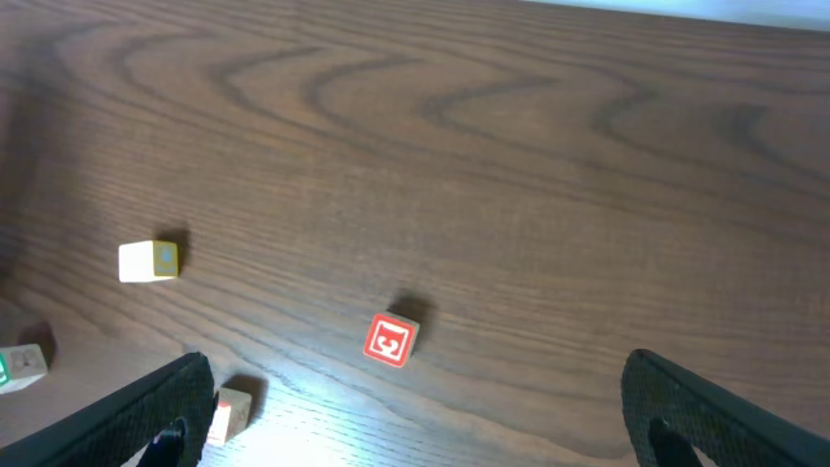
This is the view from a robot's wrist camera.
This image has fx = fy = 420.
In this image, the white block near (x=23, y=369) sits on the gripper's left.
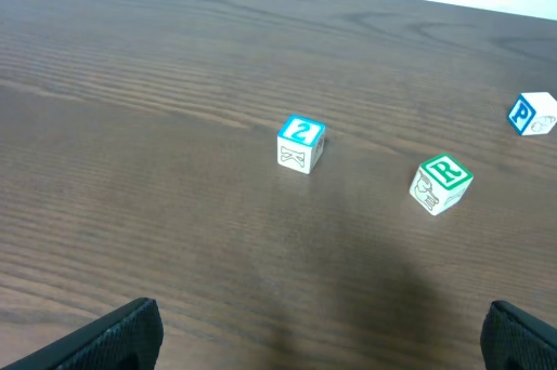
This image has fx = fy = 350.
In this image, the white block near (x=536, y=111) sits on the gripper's right.
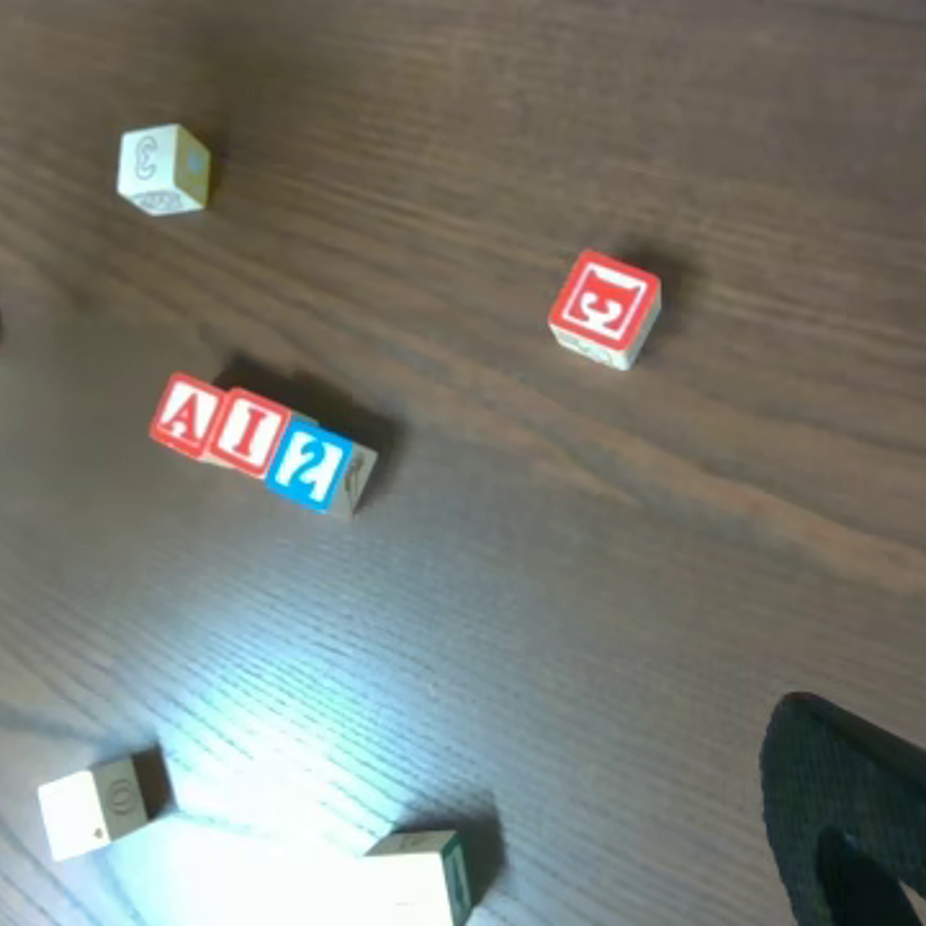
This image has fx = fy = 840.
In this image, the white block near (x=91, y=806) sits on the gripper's left.
